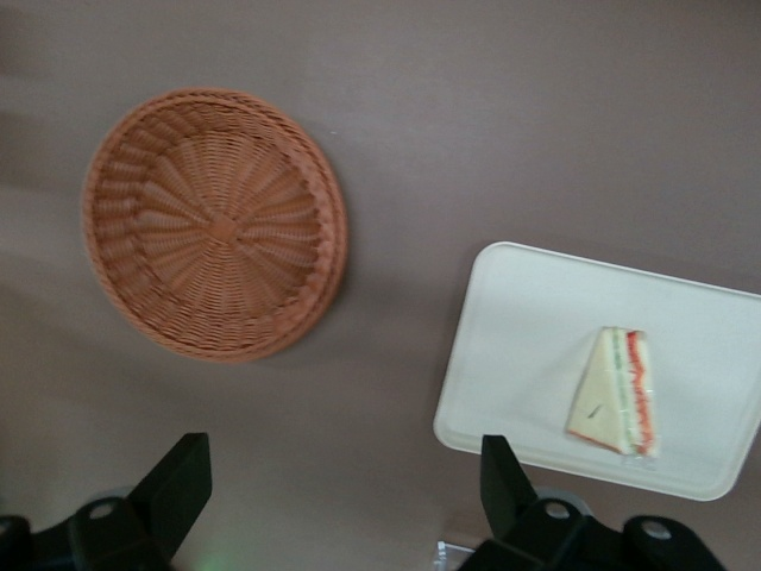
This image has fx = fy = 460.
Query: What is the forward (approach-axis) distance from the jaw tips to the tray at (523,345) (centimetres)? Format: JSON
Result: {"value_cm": 38.2}
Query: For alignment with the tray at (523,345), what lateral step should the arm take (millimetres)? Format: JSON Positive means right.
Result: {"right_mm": 183}
